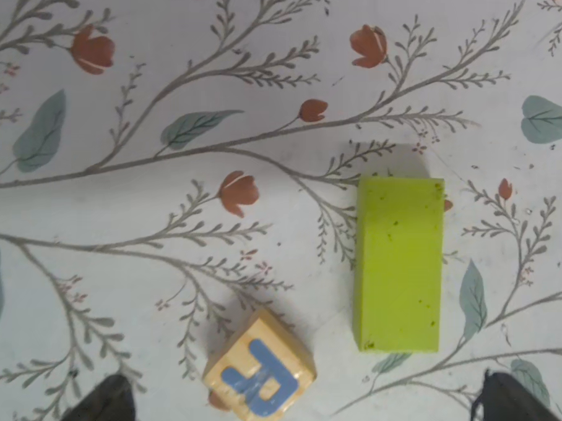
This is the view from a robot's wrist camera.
Prompt: If a box is put right beside the tan block at <263, 372> on its left-hand side in the picture, is it horizontally closer to the lime-green block at <400, 204> than the tan block at <263, 372> is?
Response: No.

Prompt: Reading the scene right to left like a line of text, which comes first, the tan block at <263, 372> or the lime-green block at <400, 204>?
Response: The lime-green block.

